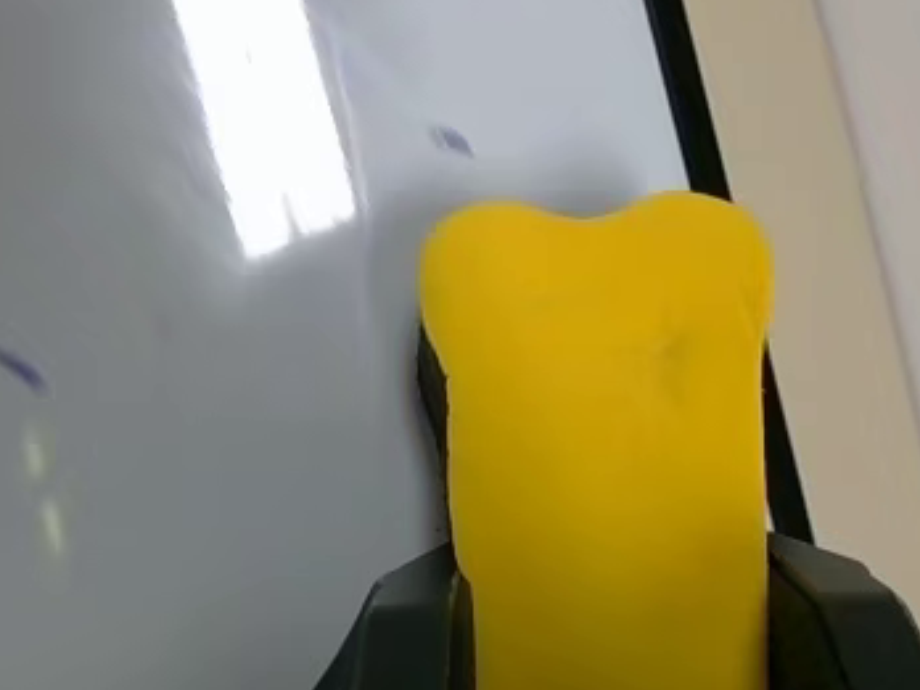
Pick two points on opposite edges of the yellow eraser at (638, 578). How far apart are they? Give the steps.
Real size ≈ 2.5 cm
Edge pixels: (468, 586), (764, 573)
Apparent size = √((764 - 468)² + (586 - 573)²) = 296 px
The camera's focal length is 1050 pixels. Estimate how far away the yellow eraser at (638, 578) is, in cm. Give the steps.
Depth = focal length · real size / apparent size = 1050 · 2.5 / 296 = 8.9 cm
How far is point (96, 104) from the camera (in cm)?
10.8
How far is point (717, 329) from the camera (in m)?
0.095
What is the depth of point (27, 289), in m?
0.108
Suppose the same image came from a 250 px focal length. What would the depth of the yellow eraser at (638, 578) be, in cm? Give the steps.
Depth = focal length · real size / apparent size = 250 · 2.5 / 296 = 2.1 cm
